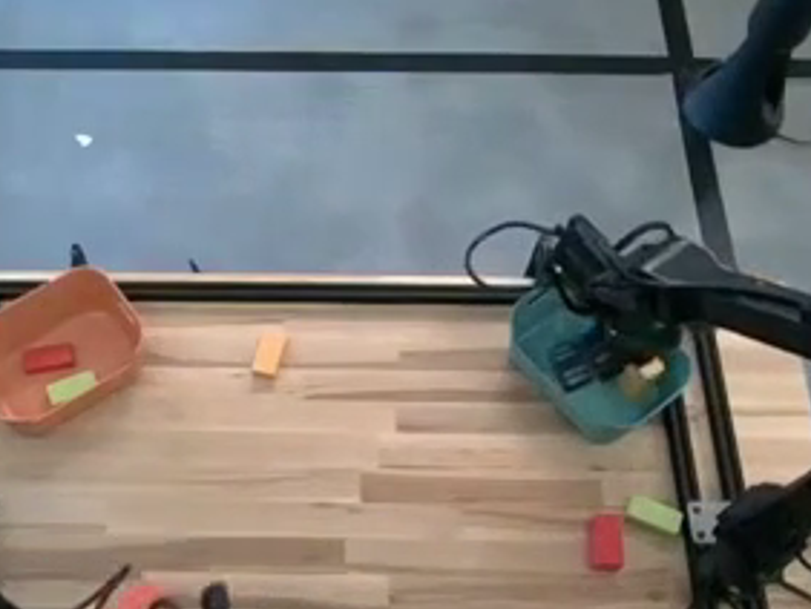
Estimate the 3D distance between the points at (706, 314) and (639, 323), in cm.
8.7
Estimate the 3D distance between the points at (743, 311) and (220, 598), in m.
0.51
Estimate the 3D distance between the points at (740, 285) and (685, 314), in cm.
5.2
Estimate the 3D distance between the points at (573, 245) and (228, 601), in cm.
48.5
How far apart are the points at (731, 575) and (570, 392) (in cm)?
25.2
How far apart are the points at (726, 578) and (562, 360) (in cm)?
28.5
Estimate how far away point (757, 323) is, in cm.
75.2
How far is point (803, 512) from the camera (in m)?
0.84
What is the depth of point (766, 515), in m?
0.89
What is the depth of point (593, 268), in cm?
90.2
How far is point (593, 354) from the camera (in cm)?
100.7
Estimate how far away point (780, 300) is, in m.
0.74
